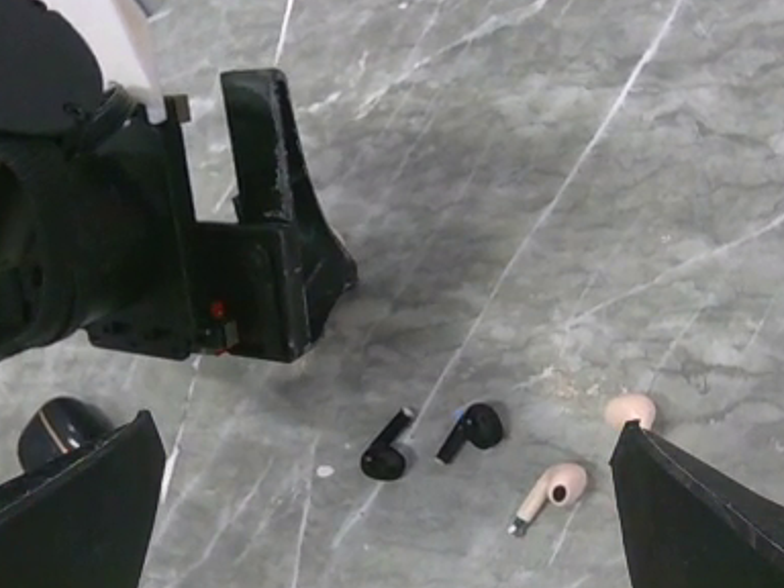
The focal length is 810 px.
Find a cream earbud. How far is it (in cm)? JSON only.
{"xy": [564, 482], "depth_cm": 29.9}
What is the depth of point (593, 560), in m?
0.297
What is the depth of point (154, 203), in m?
0.253
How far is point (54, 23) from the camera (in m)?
0.181
